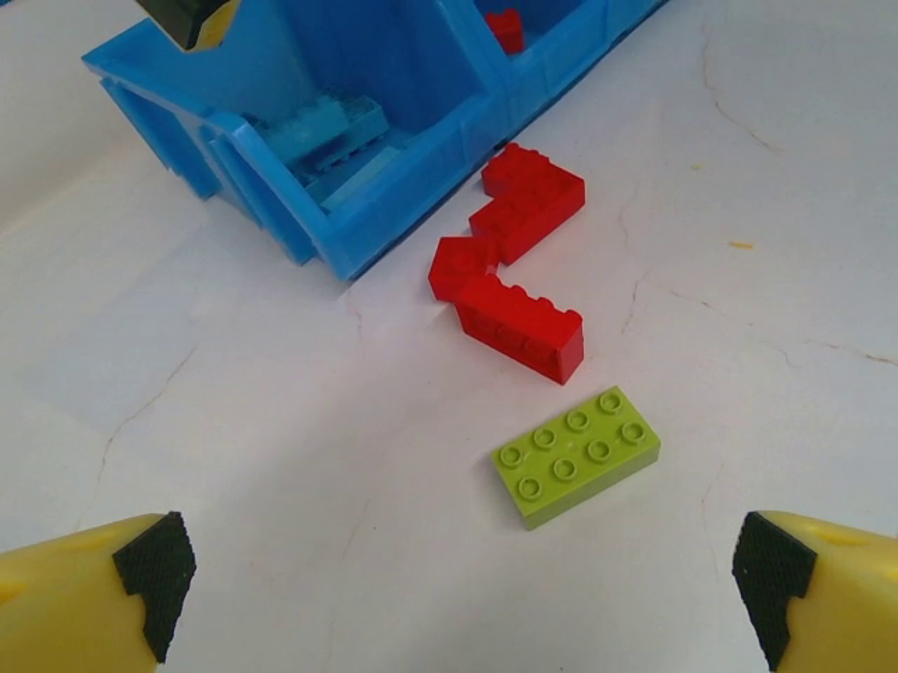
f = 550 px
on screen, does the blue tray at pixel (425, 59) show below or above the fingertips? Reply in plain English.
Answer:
In the photo, the blue tray at pixel (425, 59) is above the fingertips.
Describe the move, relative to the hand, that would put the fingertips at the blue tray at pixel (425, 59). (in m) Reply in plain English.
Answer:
Using the gripper's own axes, the move from the fingertips to the blue tray is 0.019 m to the left, 0.079 m up and 0.318 m forward.
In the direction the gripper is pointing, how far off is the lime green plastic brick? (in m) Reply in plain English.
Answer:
Looking down the gripper's axis, the fingertips are behind the lime green plastic brick by 0.116 m.
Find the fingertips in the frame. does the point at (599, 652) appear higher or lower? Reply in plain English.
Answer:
In the frame, the point at (599, 652) appears lower than the fingertips.
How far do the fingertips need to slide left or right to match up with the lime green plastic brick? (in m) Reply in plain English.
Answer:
The arm's lateral step to align the jaws with the lime green plastic brick is 0.054 m to the right.
